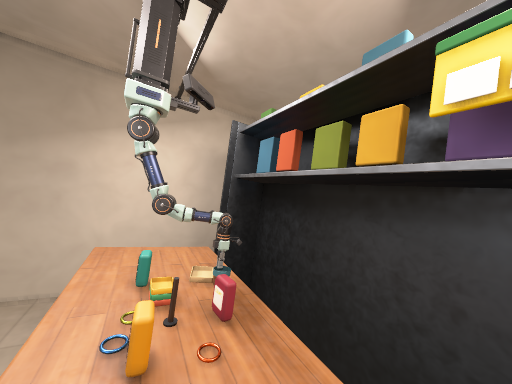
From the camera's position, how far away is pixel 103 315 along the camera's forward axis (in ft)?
2.364

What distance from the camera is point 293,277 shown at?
1.531 metres

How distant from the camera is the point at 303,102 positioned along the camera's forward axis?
3.847 ft

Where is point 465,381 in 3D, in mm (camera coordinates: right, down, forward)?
(736, 665, 716)

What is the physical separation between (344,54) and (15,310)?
353.8 centimetres

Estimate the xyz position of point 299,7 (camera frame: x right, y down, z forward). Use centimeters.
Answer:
(26.0, -110.1, 121.7)

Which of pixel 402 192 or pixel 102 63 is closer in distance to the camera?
pixel 402 192

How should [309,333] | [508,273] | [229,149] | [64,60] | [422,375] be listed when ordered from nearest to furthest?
[508,273], [422,375], [309,333], [229,149], [64,60]

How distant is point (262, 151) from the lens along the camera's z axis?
5.837ft

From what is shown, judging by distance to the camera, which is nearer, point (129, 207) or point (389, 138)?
point (389, 138)

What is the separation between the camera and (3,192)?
6.200 feet

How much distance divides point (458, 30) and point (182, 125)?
2561 millimetres

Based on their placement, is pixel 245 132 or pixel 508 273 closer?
pixel 508 273

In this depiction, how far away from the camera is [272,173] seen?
4.391 ft

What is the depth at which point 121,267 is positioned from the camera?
112.5cm

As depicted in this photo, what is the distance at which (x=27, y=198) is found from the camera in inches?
77.47

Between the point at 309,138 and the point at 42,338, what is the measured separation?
165.1 cm

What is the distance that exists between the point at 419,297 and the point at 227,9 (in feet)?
6.154

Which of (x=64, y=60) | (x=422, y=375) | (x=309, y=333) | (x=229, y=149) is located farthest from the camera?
(x=64, y=60)

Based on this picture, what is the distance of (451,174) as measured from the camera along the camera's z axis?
0.595 m

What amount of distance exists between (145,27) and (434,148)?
135.8 centimetres

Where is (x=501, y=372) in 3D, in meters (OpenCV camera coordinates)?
(0.785, 0.577, 0.652)
